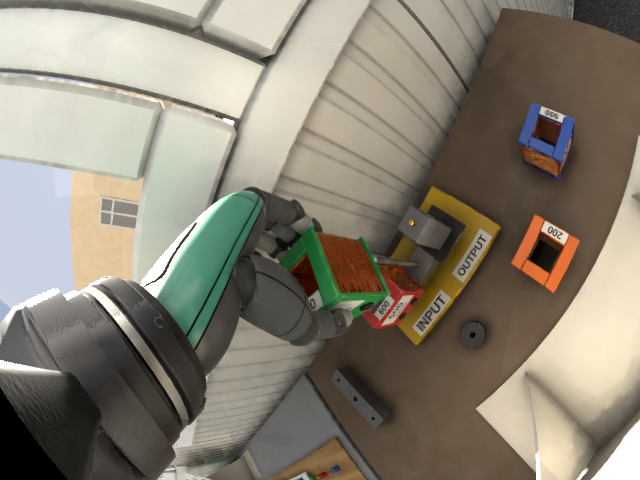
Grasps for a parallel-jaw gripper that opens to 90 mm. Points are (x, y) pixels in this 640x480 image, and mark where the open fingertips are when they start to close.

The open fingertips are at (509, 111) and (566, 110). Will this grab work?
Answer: No

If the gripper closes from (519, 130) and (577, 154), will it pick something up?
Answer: Yes

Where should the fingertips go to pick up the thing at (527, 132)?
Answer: [[517, 154], [575, 130]]

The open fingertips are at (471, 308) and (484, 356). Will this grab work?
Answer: Yes

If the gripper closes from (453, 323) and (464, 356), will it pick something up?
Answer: No

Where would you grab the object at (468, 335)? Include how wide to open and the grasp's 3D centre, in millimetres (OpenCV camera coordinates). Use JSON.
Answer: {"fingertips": [[463, 316], [485, 349]], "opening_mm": 55, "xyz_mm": [200, 121, 265]}

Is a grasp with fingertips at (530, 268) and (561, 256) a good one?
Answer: No

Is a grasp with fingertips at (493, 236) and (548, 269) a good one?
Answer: No

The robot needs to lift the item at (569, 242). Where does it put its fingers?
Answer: [[516, 238], [572, 272]]

